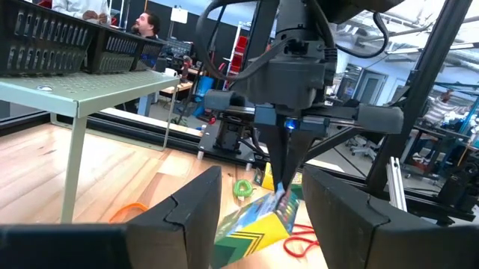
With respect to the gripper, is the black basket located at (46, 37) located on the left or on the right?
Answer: Left
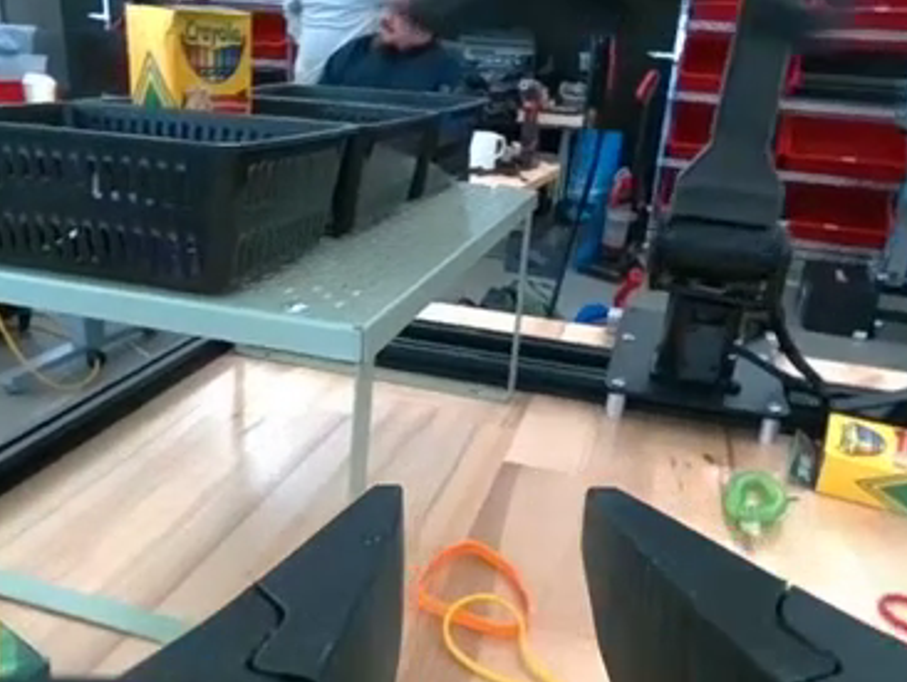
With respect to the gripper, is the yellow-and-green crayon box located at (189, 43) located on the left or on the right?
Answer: Left
